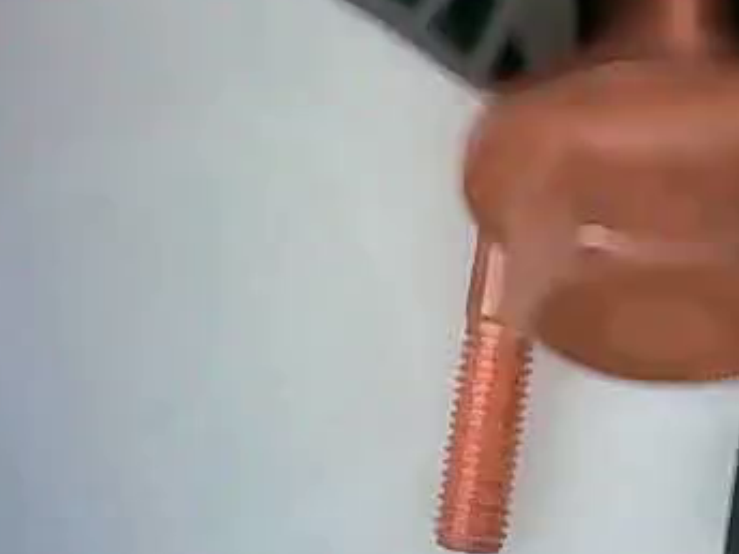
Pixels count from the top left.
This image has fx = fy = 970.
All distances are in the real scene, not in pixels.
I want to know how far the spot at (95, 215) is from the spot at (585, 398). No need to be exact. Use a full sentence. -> From the spot at (95, 215) to the spot at (585, 398) it is 15 cm.
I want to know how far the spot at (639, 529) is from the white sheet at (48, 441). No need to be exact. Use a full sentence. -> From the spot at (639, 529) to the white sheet at (48, 441) it is 17 cm.
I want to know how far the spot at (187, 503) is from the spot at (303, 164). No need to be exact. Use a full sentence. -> From the spot at (187, 503) to the spot at (303, 164) it is 10 cm.
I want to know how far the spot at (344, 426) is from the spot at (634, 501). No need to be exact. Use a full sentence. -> From the spot at (344, 426) to the spot at (634, 501) it is 8 cm.
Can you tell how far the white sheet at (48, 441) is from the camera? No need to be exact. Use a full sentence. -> Looking through the camera, the white sheet at (48, 441) is about 28 cm away.
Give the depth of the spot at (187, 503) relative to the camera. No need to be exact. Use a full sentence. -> From the look of it, the spot at (187, 503) is 28 cm from the camera.
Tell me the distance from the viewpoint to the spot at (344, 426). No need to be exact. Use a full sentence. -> Relative to the camera, the spot at (344, 426) sits at a depth of 27 cm.
